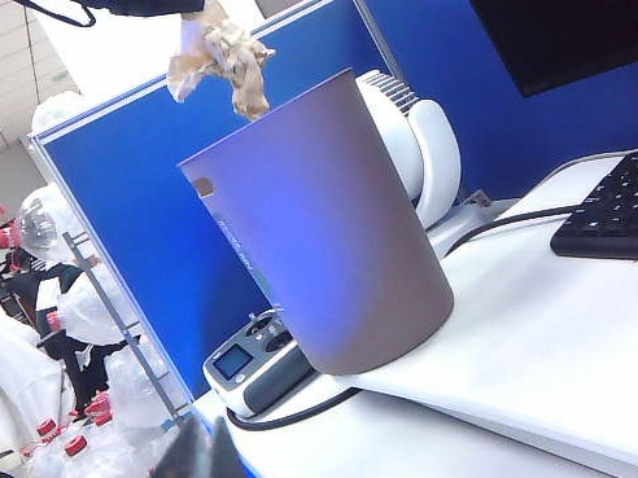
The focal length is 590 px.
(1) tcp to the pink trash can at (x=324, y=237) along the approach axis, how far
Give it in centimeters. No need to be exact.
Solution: 36 centimeters
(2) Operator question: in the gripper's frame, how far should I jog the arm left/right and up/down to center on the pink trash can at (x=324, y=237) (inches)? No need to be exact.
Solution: right 2 inches, down 9 inches
